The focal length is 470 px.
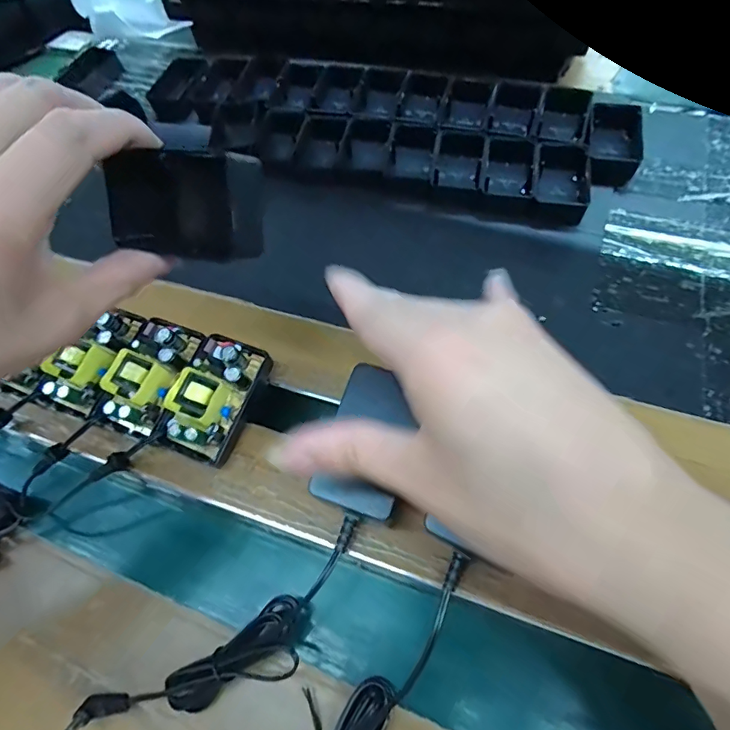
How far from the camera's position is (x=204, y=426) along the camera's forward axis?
0.836 feet

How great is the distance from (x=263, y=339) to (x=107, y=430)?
10.6 cm

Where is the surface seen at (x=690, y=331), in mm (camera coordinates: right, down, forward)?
(236, -24, 342)

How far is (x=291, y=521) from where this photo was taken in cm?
25.1

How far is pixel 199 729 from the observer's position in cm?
24.9

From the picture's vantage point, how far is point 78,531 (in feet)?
1.13

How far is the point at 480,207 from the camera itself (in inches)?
15.74

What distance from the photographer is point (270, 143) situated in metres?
0.46

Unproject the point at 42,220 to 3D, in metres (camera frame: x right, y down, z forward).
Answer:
(-0.110, -0.049, 0.161)

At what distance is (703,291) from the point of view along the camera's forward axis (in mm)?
357

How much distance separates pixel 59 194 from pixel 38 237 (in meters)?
0.02

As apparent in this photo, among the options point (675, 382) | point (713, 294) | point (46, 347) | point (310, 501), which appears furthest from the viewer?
point (713, 294)

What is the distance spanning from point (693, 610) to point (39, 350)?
8.72 inches

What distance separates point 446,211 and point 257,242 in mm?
245

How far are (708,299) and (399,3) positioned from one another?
406 millimetres

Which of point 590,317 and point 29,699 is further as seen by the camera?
point 590,317

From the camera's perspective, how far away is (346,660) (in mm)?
295

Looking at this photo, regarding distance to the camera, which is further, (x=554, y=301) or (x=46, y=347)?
(x=554, y=301)

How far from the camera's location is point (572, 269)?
1.220 feet

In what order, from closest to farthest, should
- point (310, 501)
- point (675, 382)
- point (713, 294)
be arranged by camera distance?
point (310, 501) < point (675, 382) < point (713, 294)

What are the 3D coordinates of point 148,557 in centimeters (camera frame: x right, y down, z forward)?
(-16.8, 15.0, 36.6)

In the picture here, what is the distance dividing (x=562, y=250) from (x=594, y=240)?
0.03 metres

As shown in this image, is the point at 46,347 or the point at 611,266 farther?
the point at 611,266
